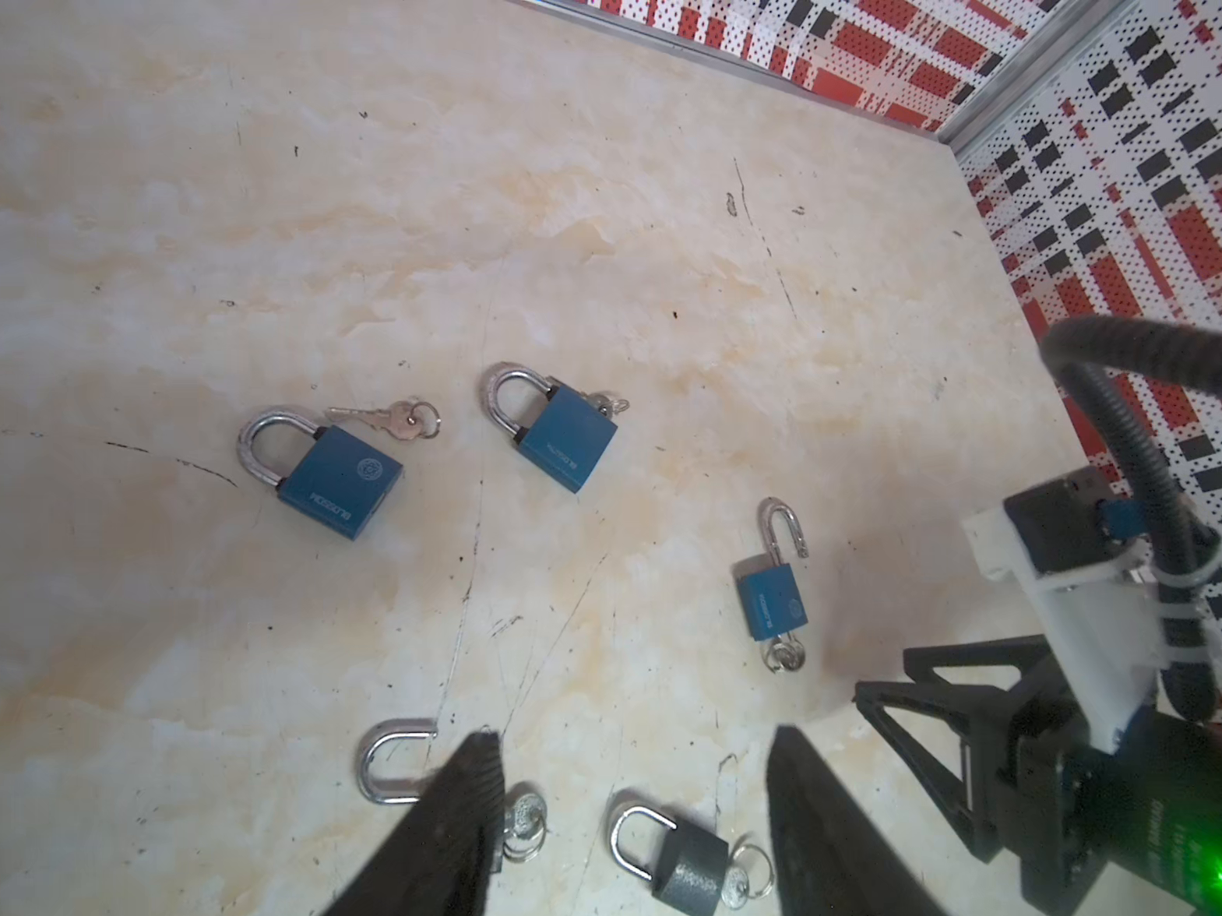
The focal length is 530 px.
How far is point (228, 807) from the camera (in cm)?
19.1
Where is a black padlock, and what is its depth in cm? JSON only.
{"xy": [687, 881], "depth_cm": 23.6}
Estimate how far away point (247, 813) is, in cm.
19.3
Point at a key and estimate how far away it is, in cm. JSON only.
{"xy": [401, 420], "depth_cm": 26.0}
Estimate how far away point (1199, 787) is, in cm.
17.5
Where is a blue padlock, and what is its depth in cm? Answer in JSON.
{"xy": [770, 592], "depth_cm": 30.3}
